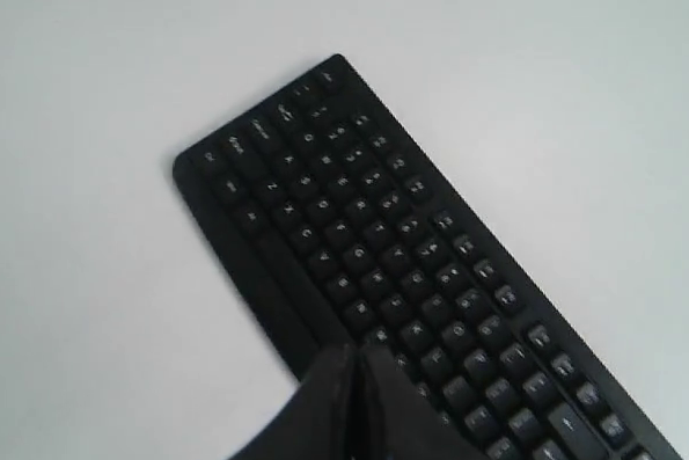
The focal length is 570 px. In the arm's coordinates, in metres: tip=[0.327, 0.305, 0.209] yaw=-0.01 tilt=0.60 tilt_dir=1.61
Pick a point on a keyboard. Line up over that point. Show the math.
Keyboard: pixel (418, 278)
Spot straight below the gripper: (354, 403)
Error right in the picture ≈ 0.037 m
Error up in the picture ≈ 0.072 m
Picture right, in the arm's axes = (cos(yaw), sin(yaw)) = (cos(-0.01), sin(-0.01)) = (1.000, -0.010)
Picture up, in the arm's axes = (-sin(yaw), cos(yaw)) = (0.010, 1.000)
Move = error right * picture right + error up * picture up = 0.037 * (1.000, -0.010) + 0.072 * (0.010, 1.000) = (0.038, 0.072) m
Goal = tip + move = (0.327, 0.305) + (0.038, 0.072) = (0.365, 0.377) m
Distance to move = sqrt(0.038^2 + 0.072^2) = 0.081 m
Already lined up (within 0.02 m)? 0.081 >= 0.02, so no
